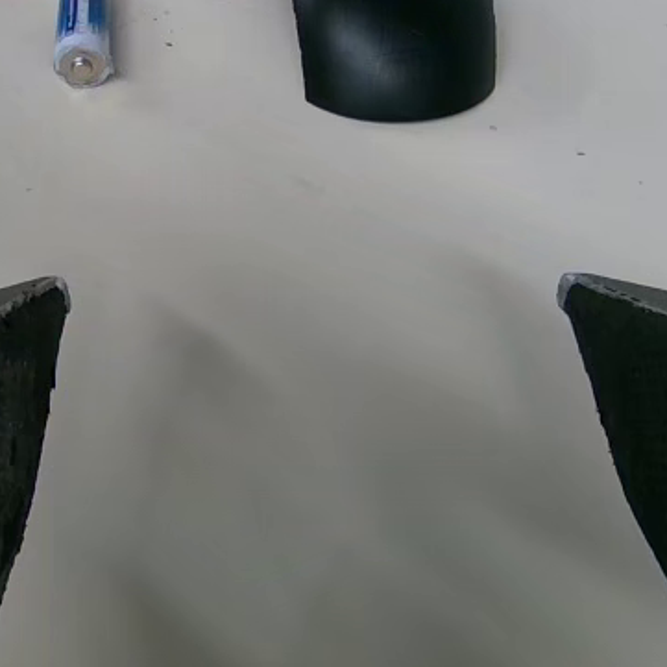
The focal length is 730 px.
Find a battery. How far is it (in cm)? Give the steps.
Pixel: (85, 15)
Opposite edges: (56, 19), (109, 19)
Size in pixels = 109 − 56 = 53 px
Real size ≈ 1.3 cm
Distance = focal length × real size ÷ size in pixels = 730 × 1.3 ÷ 53 = 17.9 cm
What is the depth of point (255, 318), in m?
0.143
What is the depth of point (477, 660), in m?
0.096
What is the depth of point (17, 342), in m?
0.083
